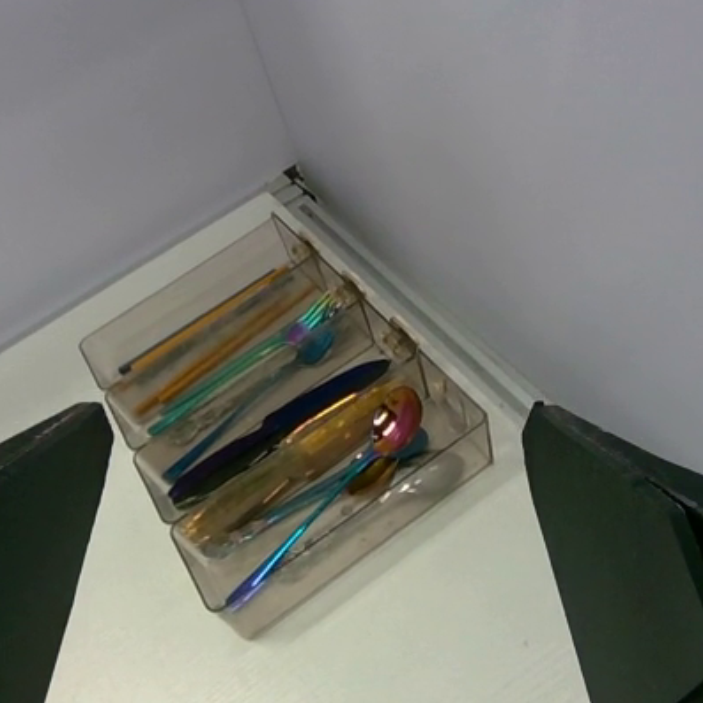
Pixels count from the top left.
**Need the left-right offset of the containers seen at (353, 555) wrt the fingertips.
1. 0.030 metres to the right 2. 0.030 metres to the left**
1

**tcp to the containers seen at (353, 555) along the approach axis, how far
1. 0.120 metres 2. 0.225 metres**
1

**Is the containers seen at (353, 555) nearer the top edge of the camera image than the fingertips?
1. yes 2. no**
2

